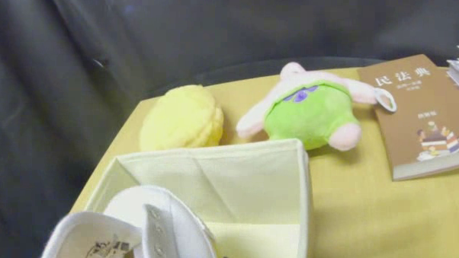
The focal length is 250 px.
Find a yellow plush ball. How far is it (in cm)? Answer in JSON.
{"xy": [181, 119], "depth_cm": 40.7}
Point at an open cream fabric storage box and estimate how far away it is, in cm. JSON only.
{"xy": [263, 184], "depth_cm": 22.7}
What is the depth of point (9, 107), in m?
0.608
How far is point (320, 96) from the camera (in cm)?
29.2
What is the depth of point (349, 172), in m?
0.319
